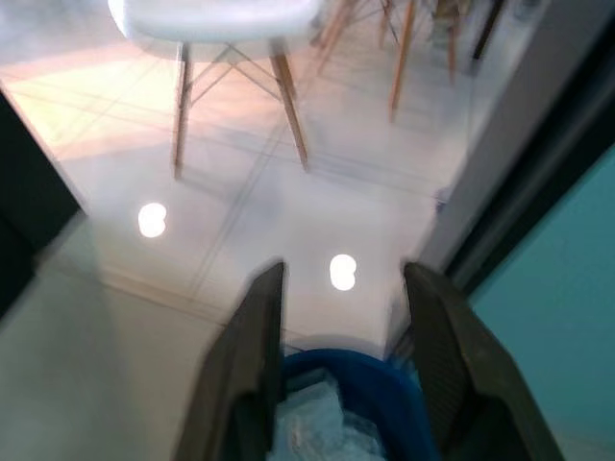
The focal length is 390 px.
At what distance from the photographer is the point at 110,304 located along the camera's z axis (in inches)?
32.92

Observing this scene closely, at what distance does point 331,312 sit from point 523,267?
0.532m

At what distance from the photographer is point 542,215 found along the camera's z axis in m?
0.312

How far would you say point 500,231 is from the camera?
0.355m

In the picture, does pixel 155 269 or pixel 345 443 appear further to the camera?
pixel 155 269

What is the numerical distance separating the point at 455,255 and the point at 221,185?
73.6 cm

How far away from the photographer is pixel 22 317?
2.670 feet

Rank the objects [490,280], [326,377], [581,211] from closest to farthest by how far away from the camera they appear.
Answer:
1. [581,211]
2. [490,280]
3. [326,377]

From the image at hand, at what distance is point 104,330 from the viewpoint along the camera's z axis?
2.657 ft

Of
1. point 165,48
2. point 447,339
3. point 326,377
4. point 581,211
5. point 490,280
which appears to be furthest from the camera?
point 165,48

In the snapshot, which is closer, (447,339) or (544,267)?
(447,339)

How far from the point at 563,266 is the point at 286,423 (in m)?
0.355

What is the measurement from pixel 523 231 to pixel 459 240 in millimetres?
102

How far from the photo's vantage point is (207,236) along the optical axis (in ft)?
3.115

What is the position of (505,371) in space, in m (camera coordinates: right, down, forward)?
(0.036, 0.026, 0.069)

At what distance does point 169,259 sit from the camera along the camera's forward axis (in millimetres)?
905

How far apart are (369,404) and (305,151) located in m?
0.726

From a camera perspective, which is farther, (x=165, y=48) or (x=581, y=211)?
(x=165, y=48)

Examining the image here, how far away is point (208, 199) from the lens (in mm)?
1017

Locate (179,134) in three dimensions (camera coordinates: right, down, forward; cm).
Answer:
(-31.4, -22.9, 96.3)

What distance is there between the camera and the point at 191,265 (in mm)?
902

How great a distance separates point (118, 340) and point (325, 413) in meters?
0.511

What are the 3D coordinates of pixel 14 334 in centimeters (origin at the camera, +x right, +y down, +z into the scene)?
(-59.7, 21.9, 79.9)
